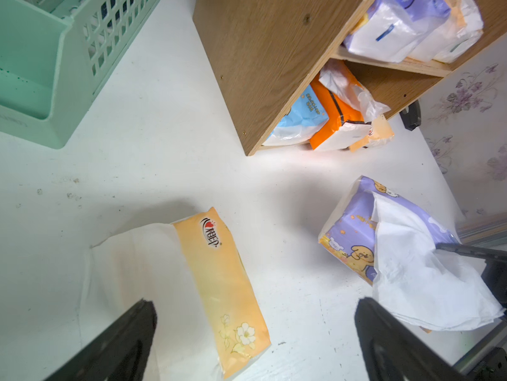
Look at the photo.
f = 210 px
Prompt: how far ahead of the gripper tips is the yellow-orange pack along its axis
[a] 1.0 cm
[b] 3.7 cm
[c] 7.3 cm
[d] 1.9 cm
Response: c

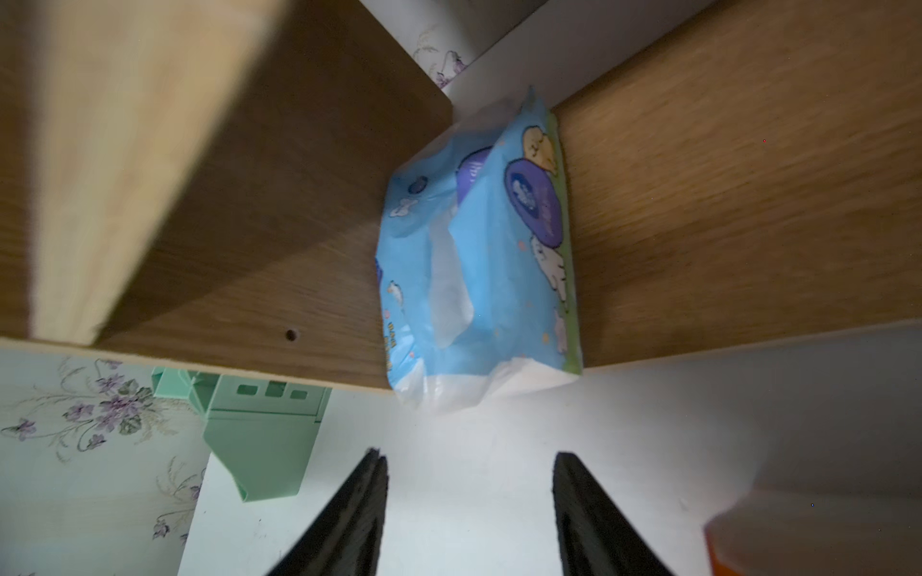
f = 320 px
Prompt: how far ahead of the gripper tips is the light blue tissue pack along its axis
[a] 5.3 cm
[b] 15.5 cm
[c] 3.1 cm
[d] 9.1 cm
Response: a

